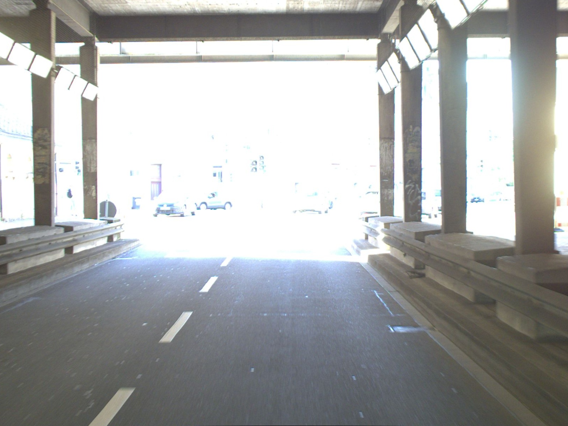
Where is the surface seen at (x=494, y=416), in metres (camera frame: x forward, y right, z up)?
(8.51, 1.47, -1.42)

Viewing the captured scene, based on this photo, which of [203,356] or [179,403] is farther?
[203,356]

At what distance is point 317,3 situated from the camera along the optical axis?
3071cm

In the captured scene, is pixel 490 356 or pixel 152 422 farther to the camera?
pixel 490 356

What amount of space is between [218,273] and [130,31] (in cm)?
1226

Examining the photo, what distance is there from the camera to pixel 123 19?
32.9 m

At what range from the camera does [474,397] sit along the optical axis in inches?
367

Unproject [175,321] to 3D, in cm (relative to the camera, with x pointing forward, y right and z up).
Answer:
(1463, -130, -130)

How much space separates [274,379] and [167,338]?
9.60 ft

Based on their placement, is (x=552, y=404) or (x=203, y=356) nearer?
(x=552, y=404)

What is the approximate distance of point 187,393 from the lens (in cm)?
947

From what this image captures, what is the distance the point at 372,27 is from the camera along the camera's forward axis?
1292 inches

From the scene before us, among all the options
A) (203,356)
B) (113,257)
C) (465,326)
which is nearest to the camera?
(203,356)

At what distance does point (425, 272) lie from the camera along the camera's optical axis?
793 inches

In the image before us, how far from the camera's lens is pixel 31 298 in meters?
18.4

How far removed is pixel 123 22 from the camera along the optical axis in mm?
32867

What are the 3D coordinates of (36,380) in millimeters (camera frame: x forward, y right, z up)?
(10193, -2069, -1386)

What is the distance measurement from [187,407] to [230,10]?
24.0 meters

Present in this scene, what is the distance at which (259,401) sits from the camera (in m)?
9.04

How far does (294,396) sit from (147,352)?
2.94 metres

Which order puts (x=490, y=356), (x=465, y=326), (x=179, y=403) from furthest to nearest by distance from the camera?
(x=465, y=326), (x=490, y=356), (x=179, y=403)

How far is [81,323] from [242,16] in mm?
19296

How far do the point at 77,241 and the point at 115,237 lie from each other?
5508 millimetres
